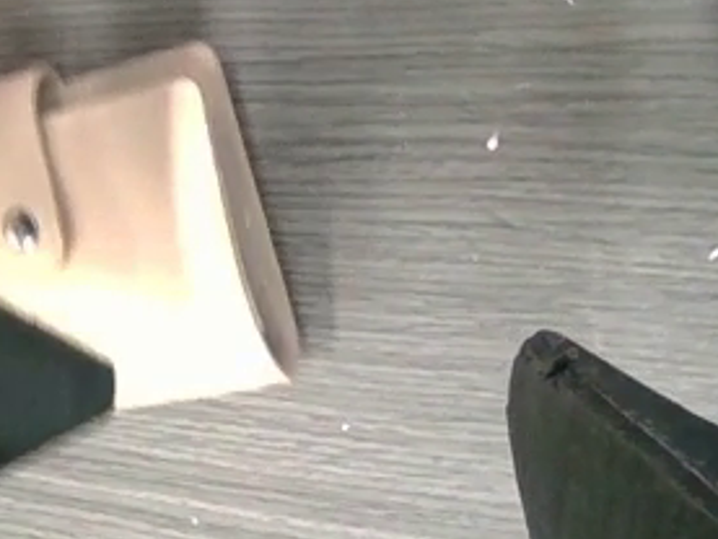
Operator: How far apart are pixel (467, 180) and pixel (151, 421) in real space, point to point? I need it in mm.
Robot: The straight-line distance between pixel (467, 180) and pixel (151, 421) is 106 millimeters.
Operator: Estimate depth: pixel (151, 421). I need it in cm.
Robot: In this image, the depth of pixel (151, 421) is roughly 28.7 centimeters.
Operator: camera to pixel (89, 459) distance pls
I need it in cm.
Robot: Pixel (89, 459) appears at a camera distance of 29.8 centimeters.
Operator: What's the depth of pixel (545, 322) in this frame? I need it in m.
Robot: From where the picture was taken, pixel (545, 322) is about 0.248 meters away.
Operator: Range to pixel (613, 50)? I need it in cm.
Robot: Looking through the camera, pixel (613, 50) is about 22.7 centimeters away.
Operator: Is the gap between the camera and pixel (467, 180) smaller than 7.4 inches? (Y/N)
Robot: N.
